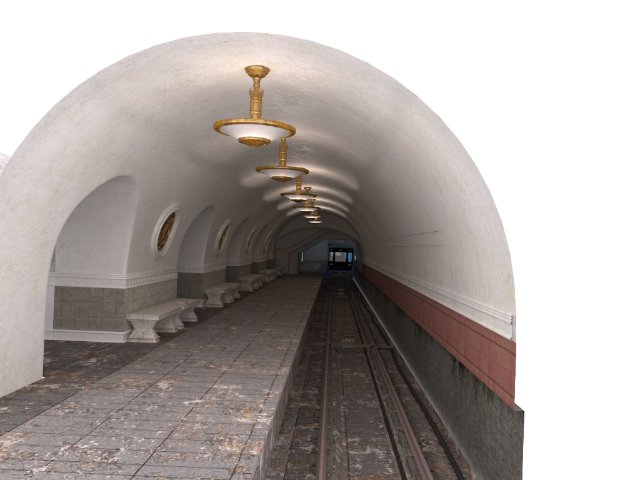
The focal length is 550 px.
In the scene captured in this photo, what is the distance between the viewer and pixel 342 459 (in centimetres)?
783

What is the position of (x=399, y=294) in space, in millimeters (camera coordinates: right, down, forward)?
(2179, 1495, 15154)

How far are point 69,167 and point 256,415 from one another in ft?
12.4

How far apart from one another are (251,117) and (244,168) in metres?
6.81

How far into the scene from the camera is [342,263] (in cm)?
4327

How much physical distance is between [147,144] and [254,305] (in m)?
9.38

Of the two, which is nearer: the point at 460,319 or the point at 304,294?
the point at 460,319

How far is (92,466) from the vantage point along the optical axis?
4.51 meters

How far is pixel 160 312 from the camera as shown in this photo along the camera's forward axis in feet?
34.6

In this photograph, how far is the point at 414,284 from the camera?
12455 millimetres

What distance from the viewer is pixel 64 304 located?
10027mm

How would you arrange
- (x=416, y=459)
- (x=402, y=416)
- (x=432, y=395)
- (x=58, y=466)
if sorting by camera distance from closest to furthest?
(x=58, y=466)
(x=416, y=459)
(x=402, y=416)
(x=432, y=395)

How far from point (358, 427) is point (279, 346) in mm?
2042

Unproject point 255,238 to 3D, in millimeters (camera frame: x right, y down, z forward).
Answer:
(-3220, -79, 27861)

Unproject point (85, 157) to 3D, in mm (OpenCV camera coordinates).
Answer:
(-2969, -1050, 7030)

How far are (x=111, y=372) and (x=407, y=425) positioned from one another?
4.39m

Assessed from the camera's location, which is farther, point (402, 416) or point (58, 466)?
point (402, 416)

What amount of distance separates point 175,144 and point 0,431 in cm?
513

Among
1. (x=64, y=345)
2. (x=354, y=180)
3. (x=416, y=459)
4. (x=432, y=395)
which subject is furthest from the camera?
(x=354, y=180)

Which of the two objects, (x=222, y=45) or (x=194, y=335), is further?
(x=194, y=335)

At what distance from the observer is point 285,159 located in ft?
34.1

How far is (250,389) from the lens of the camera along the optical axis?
7.07 meters

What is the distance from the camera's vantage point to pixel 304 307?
55.5 ft
